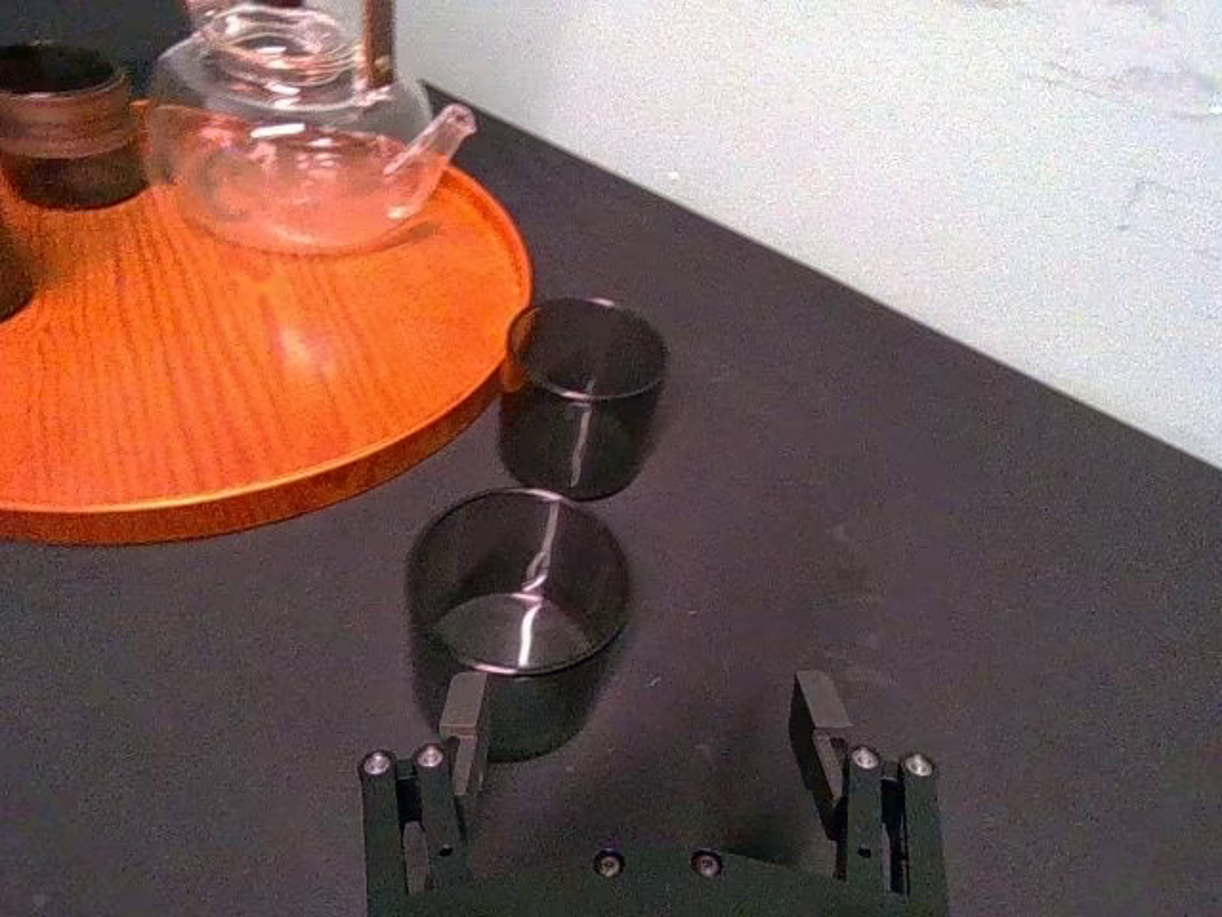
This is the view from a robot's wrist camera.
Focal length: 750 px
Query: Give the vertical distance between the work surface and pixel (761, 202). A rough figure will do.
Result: ~2 cm.
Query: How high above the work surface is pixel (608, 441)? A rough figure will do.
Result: ~4 cm.
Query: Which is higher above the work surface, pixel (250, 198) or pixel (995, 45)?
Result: Pixel (995, 45).
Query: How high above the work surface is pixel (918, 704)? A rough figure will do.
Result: ~0 cm.
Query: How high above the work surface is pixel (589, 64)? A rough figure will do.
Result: ~6 cm.
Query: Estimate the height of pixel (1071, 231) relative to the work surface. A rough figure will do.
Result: ~8 cm.
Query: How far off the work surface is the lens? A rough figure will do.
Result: ~23 cm.
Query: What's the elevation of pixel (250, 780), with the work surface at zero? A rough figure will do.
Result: ~0 cm.
